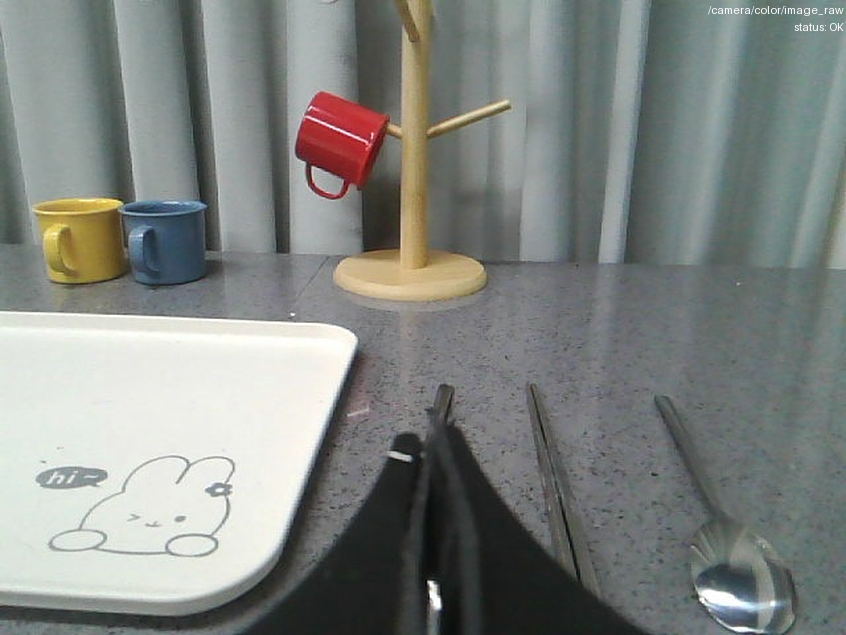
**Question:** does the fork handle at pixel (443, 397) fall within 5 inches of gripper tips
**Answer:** no

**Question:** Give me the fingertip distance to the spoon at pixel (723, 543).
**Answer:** 8.2 inches

